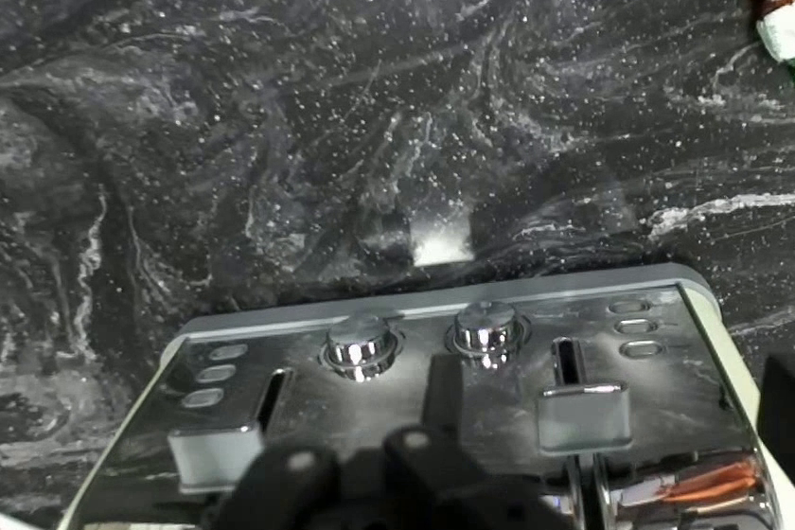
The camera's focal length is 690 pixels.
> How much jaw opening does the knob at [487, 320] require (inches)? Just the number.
1.0
